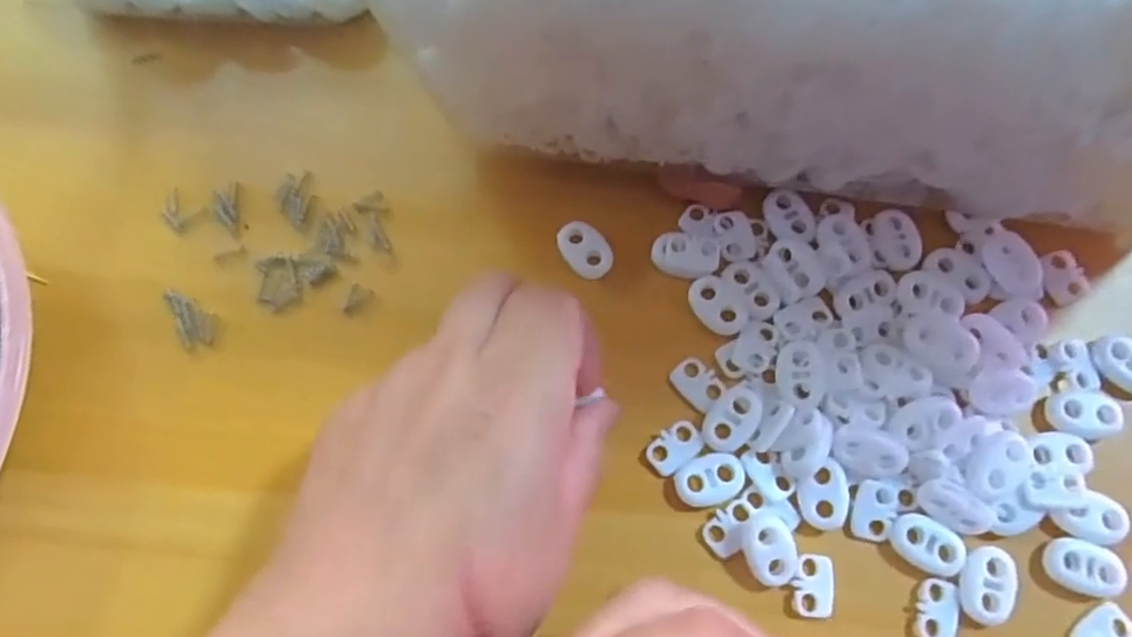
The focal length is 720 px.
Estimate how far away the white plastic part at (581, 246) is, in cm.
25.6
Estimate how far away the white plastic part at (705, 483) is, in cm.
22.9
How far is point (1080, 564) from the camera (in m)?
0.213
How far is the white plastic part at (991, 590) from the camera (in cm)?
21.6
